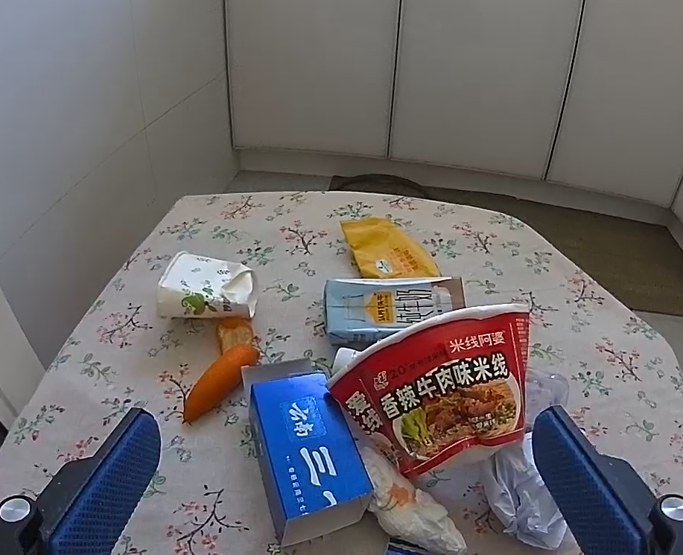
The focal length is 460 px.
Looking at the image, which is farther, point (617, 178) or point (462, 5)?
point (617, 178)

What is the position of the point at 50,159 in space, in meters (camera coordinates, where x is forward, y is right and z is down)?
(0.491, -0.374, -0.154)

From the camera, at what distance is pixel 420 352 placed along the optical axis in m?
0.273

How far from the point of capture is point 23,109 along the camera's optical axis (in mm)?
420

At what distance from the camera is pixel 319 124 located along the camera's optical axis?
1.071 meters

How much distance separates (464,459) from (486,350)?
0.069 metres

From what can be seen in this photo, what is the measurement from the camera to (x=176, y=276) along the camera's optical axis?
0.396 m

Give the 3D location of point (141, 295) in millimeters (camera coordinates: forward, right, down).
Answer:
(437, -204, 17)

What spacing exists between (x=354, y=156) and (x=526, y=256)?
27.31 inches

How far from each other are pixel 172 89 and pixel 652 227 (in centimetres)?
125.6

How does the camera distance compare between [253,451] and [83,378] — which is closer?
[253,451]

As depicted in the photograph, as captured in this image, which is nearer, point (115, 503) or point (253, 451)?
point (115, 503)

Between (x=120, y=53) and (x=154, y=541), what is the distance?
2.159ft

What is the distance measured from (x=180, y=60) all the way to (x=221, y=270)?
0.582m

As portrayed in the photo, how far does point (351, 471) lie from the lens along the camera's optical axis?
26.4 centimetres

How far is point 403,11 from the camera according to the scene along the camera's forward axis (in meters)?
0.864

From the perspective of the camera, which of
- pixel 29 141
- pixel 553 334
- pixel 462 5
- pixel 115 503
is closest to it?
pixel 115 503

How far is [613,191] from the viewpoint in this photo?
104.4 cm

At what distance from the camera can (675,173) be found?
3.169 feet

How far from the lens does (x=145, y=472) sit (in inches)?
3.79

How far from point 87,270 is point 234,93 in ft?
2.061

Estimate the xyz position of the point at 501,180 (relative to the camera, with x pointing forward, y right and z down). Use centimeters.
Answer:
(110.5, 40.7, -24.8)

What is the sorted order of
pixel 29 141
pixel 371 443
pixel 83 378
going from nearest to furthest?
1. pixel 371 443
2. pixel 83 378
3. pixel 29 141
